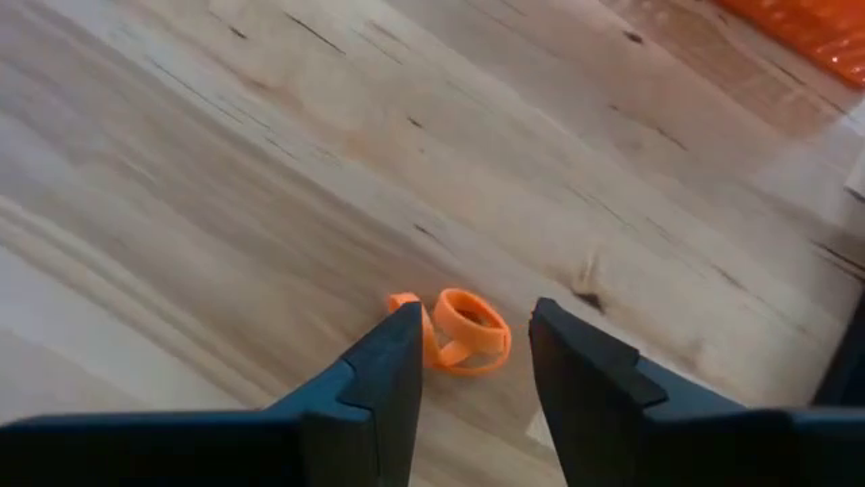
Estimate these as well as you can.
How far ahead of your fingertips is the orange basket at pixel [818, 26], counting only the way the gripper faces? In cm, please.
approximately 6.2 cm

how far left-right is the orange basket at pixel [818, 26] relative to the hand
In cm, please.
right: 11.2 cm

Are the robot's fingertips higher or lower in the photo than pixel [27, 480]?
higher

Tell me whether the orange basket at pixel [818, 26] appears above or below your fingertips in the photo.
above

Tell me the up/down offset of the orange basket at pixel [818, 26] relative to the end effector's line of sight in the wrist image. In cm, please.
up: 7.2 cm

